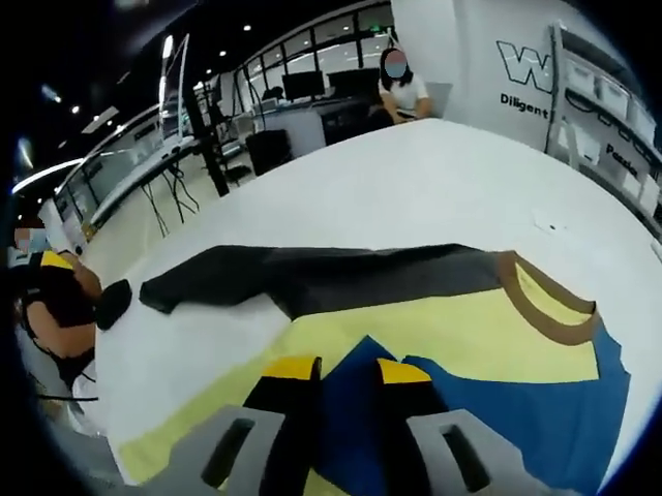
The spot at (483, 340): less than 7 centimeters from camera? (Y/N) N
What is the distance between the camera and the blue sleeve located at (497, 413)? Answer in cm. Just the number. 8.4
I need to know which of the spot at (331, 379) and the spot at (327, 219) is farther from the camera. spot at (327, 219)
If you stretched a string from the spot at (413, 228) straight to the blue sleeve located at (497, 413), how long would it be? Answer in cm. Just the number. 18.8
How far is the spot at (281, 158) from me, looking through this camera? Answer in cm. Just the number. 213.6
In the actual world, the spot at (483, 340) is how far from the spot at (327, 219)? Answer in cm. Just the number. 20.0
